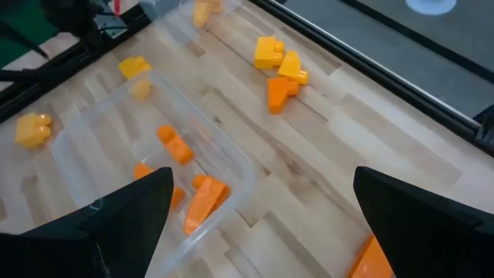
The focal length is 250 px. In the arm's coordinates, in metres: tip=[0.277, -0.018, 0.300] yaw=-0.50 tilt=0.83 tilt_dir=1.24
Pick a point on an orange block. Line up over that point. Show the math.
Orange block: at (282, 87)
Spot straight below the gripper: (289, 237)
Offset right in the picture: about 0.005 m, after correcting for the viewing angle (in raw pixels, the point is left of the landing spot)
Offset up in the picture: about 0.262 m
Picture right, in the arm's axes = (cos(yaw), sin(yaw)) = (cos(-0.50), sin(-0.50)) = (0.878, -0.479)
Picture up, in the arm's axes = (-sin(yaw), cos(yaw)) = (0.479, 0.878)
Move = offset right * picture right + offset up * picture up = 0.005 * (0.878, -0.479) + 0.262 * (0.479, 0.878) = (0.130, 0.228) m
Target = tip + move = (0.277, -0.018) + (0.130, 0.228) = (0.407, 0.210) m
Distance to move = sqrt(0.130^2 + 0.228^2) = 0.262 m
Already lined up (within 0.02 m)? 0.262 >= 0.02, so no
